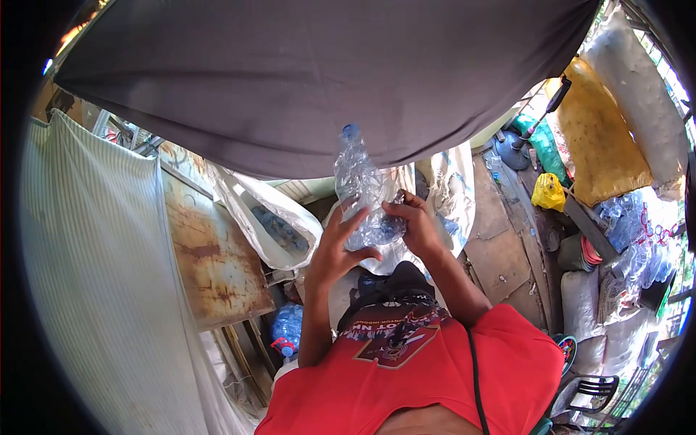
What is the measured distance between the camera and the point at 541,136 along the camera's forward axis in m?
1.49

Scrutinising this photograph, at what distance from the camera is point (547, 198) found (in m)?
1.41

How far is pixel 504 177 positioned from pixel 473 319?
169.1 cm

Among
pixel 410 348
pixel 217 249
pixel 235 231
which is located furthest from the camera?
pixel 235 231

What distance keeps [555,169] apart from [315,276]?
2.19m

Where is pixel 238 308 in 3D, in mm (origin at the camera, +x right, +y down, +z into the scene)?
(-567, 483, 820)

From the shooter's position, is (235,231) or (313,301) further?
(235,231)

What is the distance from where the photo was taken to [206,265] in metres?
0.73

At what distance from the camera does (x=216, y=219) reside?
952mm

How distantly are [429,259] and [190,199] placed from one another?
3.172 ft

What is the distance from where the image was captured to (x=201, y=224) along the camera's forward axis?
2.649 feet

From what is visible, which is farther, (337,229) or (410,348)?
(337,229)

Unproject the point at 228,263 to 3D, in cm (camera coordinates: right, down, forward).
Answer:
(-66.2, 29.9, 92.1)

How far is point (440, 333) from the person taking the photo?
0.27 meters

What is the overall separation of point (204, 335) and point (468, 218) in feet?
5.13

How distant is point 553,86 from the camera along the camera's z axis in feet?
3.31

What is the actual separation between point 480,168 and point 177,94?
186.4 centimetres

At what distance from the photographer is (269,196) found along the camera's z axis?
0.92 m

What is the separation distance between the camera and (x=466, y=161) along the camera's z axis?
3.429 ft

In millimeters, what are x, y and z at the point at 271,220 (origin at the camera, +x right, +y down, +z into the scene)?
(-533, 101, 1222)

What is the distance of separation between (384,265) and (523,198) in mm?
1345

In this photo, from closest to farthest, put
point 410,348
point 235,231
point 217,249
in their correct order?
point 410,348 < point 217,249 < point 235,231

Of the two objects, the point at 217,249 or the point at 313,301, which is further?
the point at 217,249
